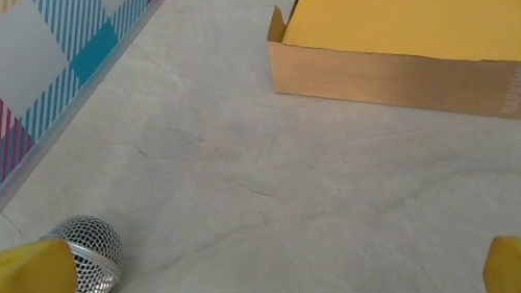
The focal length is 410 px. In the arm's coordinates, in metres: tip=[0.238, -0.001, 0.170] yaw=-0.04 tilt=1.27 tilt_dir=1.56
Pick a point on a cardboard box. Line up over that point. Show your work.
Cardboard box: pixel (500, 89)
Where the gripper would land: below the picture
Offset right in the picture ≈ 0.153 m
Offset up in the picture ≈ 0.180 m
Picture right, in the arm's axes = (cos(yaw), sin(yaw)) = (cos(-0.04), sin(-0.04)) = (0.999, -0.040)
Picture up, in the arm's axes = (-sin(yaw), cos(yaw)) = (0.040, 0.999)
Move = offset right * picture right + offset up * picture up = 0.153 * (0.999, -0.040) + 0.180 * (0.040, 0.999) = (0.160, 0.174) m
New position = tip + move = (0.238, -0.001) + (0.160, 0.174) = (0.398, 0.173) m
Distance to move = sqrt(0.160^2 + 0.174^2) = 0.236 m
Lined up already (within 0.02 m)? 0.236 >= 0.02, so no
